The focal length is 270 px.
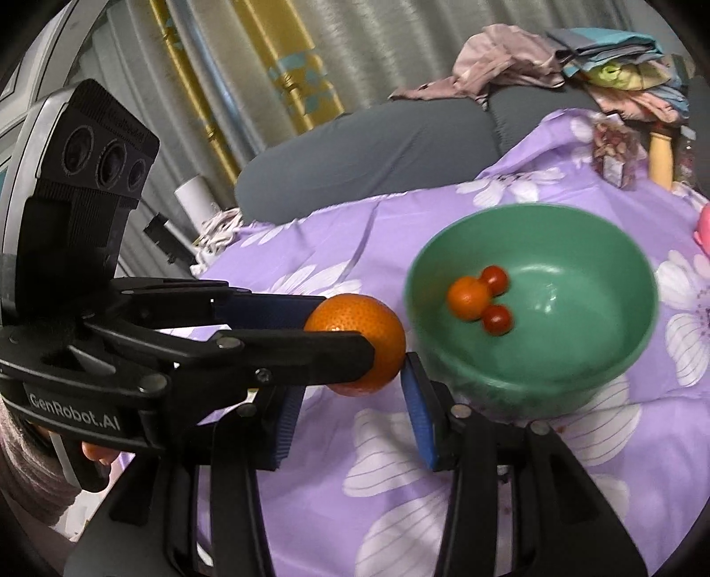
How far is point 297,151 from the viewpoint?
2.182ft

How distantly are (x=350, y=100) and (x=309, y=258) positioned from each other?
800 millimetres

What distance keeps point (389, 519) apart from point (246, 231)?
812mm

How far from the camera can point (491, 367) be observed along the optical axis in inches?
7.92

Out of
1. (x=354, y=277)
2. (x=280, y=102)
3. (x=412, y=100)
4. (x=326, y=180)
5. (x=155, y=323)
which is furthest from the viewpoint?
(x=280, y=102)

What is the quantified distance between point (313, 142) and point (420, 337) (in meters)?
0.651

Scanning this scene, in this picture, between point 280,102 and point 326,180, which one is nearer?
point 326,180

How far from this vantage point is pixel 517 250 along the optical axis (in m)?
0.251

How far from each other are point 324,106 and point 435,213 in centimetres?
81.1

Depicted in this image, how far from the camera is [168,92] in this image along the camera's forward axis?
0.861m

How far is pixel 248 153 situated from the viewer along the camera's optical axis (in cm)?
105.5

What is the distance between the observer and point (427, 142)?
20.59 inches

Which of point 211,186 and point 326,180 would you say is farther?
point 211,186

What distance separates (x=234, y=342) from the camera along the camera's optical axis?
0.231ft

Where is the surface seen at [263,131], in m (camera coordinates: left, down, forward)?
(0.397, -0.684, 0.984)

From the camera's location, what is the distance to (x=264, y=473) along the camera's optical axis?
7.43 inches

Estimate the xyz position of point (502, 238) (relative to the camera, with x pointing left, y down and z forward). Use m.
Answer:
(-0.152, -0.055, 0.252)

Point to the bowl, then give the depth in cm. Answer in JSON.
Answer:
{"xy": [555, 373], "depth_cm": 16.9}
